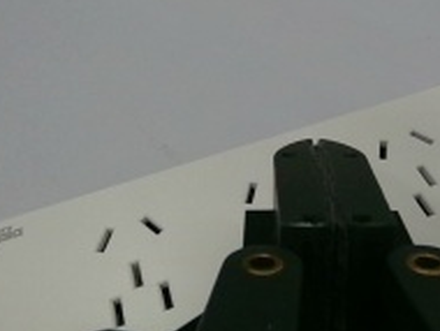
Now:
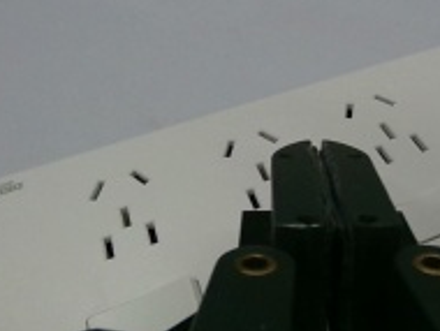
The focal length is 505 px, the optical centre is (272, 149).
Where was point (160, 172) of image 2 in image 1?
[175, 220]
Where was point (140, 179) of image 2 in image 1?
[152, 228]
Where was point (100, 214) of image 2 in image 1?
[108, 269]
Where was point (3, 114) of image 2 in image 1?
[3, 133]
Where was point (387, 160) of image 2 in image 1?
[428, 213]
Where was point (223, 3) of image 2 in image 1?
[238, 9]
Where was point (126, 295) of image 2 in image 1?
out of view
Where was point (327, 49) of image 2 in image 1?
[352, 66]
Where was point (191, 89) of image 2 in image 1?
[205, 108]
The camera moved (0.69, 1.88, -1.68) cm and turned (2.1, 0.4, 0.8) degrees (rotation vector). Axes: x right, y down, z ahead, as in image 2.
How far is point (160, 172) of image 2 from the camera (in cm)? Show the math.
Match in image 1: (175, 220)
Lens distortion: small
Without the rotation = (175, 220) rotated by (-2.1, -0.4, -0.8) degrees = (172, 240)
Shift in y = 240 − 172 = 68 px
Pixels from centre = 240 − 149 = 91 px
Depth = (focal length × move down − pixels from centre × move ahead) ÷ shift = (505 × 1.88 − 91 × (-1.68)) ÷ 68 = (949.4 − (-152.88)) ÷ 68 = 1102.28 ÷ 68 = 16.2 cm
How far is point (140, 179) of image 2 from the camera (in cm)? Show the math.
Match in image 1: (152, 228)
Lens distortion: small
Without the rotation = (152, 228) rotated by (-2.1, -0.4, -0.8) degrees = (149, 249)
Shift in y = 249 − 179 = 70 px
Pixels from centre = 249 − 149 = 100 px
Depth = (focal length × move down − pixels from centre × move ahead) ÷ shift = (505 × 1.88 − 100 × (-1.68)) ÷ 70 = (949.4 − (-168)) ÷ 70 = 1117.4 ÷ 70 = 16.0 cm
